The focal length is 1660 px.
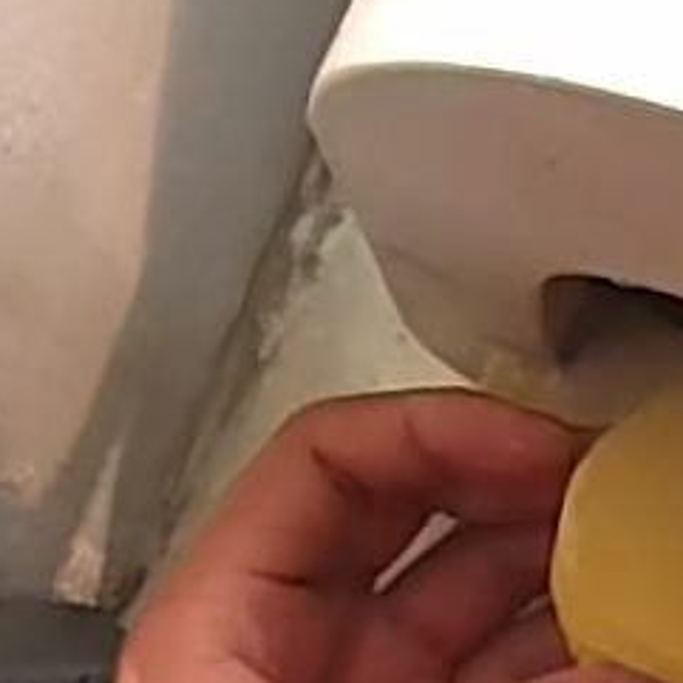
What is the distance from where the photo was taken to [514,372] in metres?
0.35

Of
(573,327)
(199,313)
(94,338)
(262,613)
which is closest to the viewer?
(262,613)

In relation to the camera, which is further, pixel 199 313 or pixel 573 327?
pixel 199 313

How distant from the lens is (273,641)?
10.90 inches

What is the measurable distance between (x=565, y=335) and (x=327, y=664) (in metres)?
0.10

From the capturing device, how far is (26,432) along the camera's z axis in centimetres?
38.4

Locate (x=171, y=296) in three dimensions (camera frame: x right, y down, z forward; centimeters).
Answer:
(-4.5, -1.2, 45.2)

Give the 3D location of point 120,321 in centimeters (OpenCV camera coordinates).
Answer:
(-5.4, -0.5, 41.4)

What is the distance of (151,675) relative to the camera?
26.9cm

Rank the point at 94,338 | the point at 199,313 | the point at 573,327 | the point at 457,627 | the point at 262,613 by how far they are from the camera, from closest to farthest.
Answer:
the point at 262,613, the point at 457,627, the point at 573,327, the point at 94,338, the point at 199,313

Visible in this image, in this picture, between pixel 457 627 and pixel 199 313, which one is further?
pixel 199 313

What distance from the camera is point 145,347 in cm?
44.1

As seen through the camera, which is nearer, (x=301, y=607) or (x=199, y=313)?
(x=301, y=607)

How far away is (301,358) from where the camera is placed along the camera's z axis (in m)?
0.53

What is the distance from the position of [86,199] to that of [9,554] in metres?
0.09

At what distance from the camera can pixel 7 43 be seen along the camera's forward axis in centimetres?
30.0

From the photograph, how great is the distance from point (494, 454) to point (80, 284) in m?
0.14

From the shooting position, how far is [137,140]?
38.1cm

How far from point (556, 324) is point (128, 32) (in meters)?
0.11

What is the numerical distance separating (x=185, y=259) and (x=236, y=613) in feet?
0.63

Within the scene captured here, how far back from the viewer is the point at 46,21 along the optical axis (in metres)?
0.31

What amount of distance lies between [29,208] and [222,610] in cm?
10.6

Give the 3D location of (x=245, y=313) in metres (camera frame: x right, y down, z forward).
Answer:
(-0.029, -0.008, 0.515)
